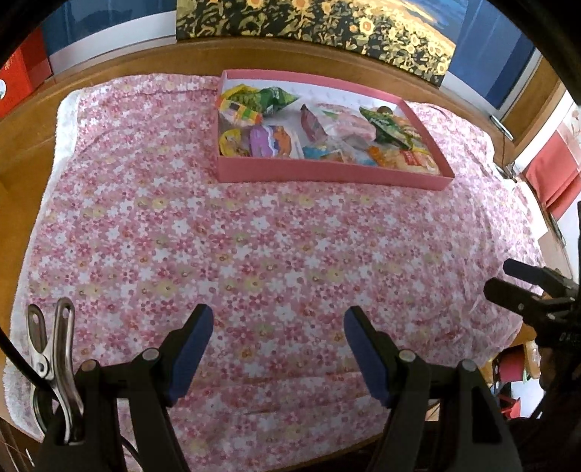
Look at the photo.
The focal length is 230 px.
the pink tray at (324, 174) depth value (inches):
8
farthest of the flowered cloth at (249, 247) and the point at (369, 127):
point at (369, 127)
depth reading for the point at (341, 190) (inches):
8
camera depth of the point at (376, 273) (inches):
7
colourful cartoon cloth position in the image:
Not in view.
